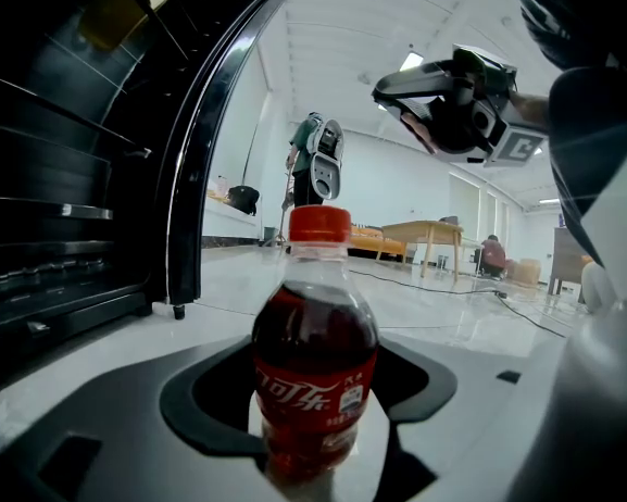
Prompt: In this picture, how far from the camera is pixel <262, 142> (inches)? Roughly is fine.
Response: 84 in

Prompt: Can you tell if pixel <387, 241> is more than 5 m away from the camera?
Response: No

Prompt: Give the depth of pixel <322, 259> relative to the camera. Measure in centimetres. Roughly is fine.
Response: 9 cm

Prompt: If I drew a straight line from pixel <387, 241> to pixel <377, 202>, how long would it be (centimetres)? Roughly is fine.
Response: 111 cm

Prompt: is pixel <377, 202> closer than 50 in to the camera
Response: No

